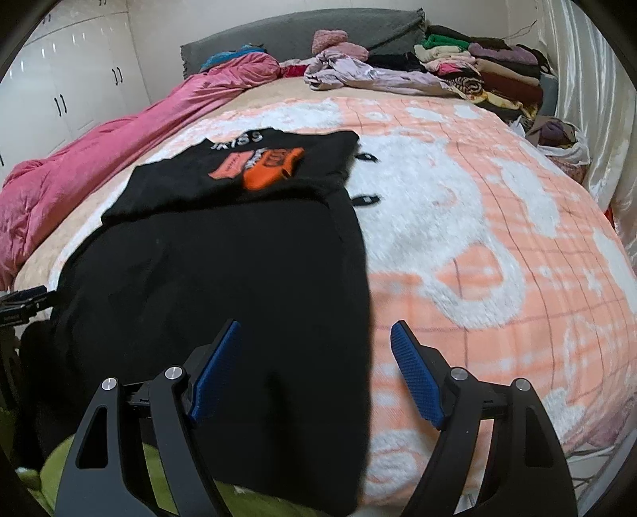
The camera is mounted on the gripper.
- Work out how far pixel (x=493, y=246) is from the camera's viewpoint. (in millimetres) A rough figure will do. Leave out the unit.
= 175
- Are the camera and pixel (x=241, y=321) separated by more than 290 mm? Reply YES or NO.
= NO.
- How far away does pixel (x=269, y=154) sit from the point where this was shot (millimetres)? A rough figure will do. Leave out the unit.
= 293
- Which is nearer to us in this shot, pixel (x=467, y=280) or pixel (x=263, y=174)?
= pixel (x=467, y=280)
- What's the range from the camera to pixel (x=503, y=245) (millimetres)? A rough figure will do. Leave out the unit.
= 175
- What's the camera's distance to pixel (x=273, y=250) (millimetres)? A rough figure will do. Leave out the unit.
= 195
